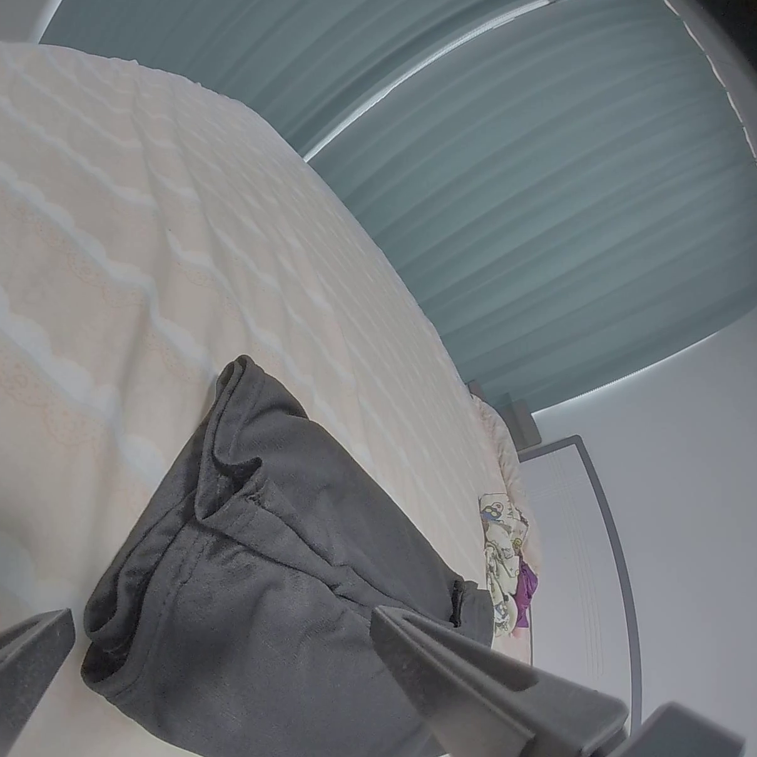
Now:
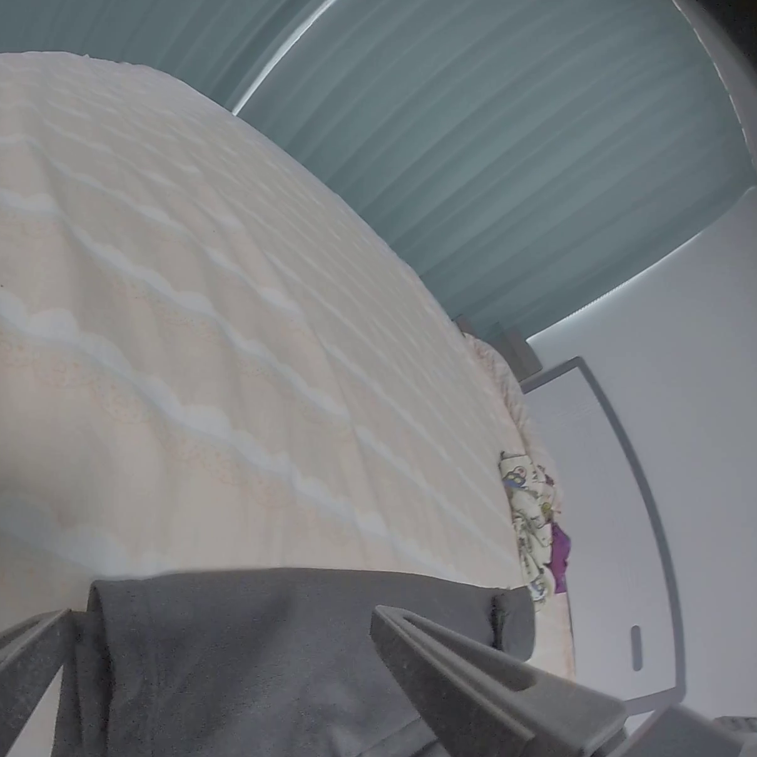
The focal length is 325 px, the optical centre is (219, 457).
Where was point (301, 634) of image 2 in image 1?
[314, 467]
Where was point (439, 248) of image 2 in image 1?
[463, 314]
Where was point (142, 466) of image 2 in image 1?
[237, 344]
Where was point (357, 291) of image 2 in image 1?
[378, 320]
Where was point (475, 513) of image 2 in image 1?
[449, 513]
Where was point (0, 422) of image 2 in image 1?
[171, 291]
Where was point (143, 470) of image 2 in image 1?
[237, 346]
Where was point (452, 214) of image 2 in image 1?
[480, 285]
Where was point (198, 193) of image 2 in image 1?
[275, 218]
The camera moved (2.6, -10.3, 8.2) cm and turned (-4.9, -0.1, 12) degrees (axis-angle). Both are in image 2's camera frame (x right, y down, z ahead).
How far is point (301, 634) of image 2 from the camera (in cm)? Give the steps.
Same point in image 1: (314, 467)
Lens distortion: too large to triangulate
Depth by eye ≈ 13.2 cm
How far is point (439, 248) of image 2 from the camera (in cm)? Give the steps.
Same point in image 1: (463, 314)
Lens distortion: too large to triangulate
Depth by eye ≈ 116.2 cm
